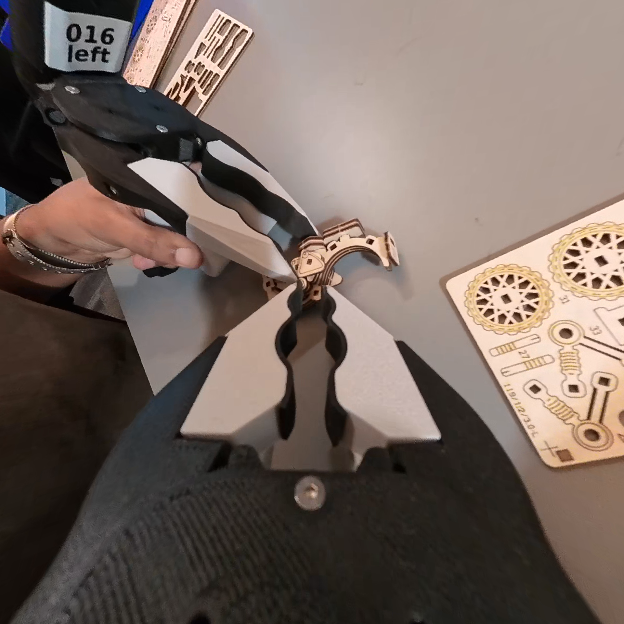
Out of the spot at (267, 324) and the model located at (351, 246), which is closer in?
The spot at (267, 324) is nearer the lens.

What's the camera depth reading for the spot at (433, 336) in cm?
The depth is 14.0 cm.

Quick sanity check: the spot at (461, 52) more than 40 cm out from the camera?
No

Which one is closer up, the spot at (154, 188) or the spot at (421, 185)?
The spot at (154, 188), by the look of it.

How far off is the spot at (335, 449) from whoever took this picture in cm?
Approximately 15.5 cm.

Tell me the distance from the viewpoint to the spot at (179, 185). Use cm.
That's 13.9 cm.

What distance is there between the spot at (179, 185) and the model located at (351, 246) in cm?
They're about 9.9 cm apart.

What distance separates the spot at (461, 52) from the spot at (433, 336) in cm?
Just about 17.1 cm.

